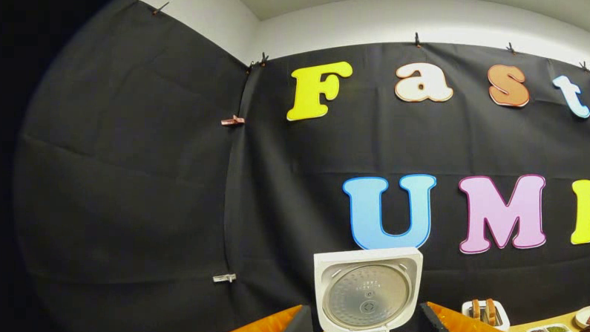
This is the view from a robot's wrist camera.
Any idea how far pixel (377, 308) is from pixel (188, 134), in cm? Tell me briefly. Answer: Straight line: 91.3 centimeters.
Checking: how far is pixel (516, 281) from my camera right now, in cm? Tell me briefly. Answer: It's 44.8 centimeters away.
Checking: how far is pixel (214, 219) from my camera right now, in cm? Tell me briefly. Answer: The camera is 90.6 centimeters from pixel (214, 219).
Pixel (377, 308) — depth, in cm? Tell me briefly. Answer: Approximately 41.4 centimeters.
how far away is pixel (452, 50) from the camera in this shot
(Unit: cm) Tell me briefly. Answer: That's 78.8 centimeters.
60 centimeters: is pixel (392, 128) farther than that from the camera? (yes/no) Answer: Yes.
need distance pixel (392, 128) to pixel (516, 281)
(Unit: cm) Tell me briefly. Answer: About 81.0 centimeters apart.
